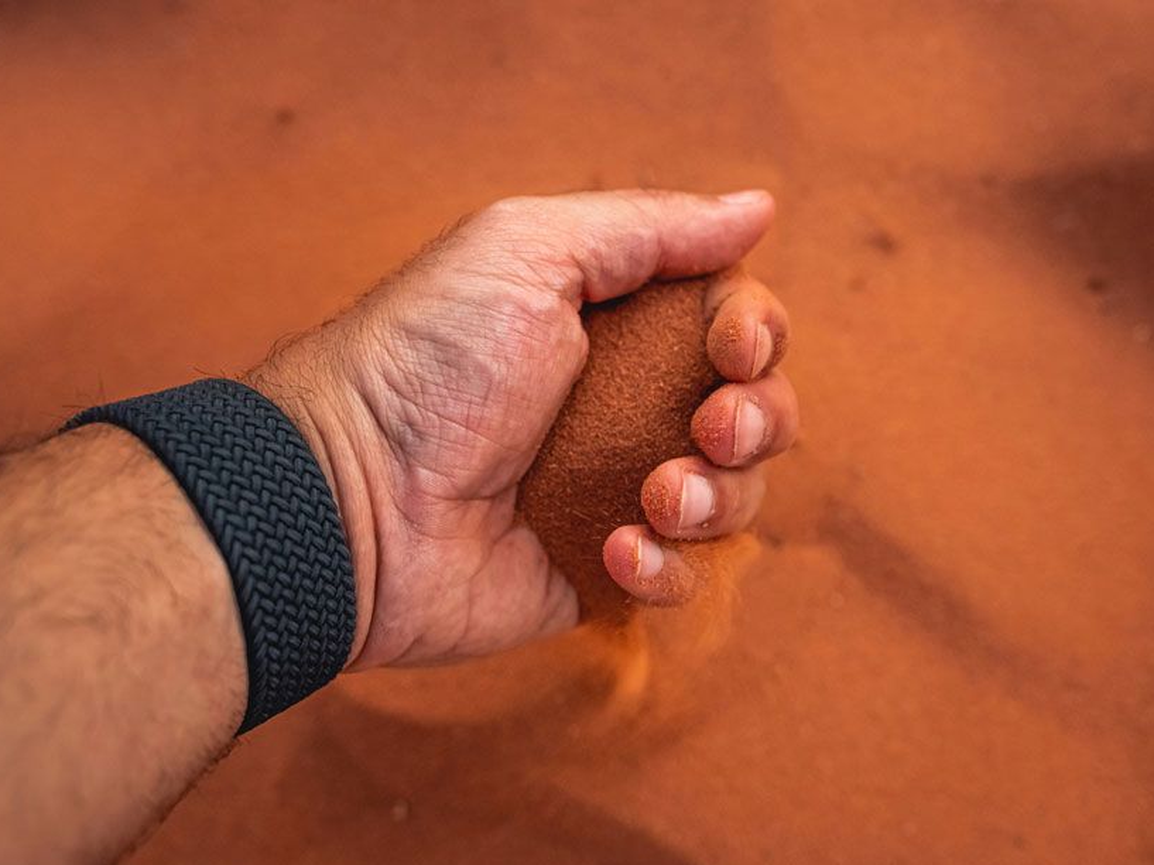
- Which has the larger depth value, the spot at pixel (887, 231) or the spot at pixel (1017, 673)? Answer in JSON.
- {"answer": "spot at pixel (887, 231)"}
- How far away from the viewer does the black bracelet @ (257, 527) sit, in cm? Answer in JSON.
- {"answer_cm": 24.8}
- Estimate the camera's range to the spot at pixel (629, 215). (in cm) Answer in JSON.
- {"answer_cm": 29.1}
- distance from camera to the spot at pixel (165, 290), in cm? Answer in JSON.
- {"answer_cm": 36.5}
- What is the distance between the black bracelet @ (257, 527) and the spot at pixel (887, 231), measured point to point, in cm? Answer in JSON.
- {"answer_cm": 20.7}
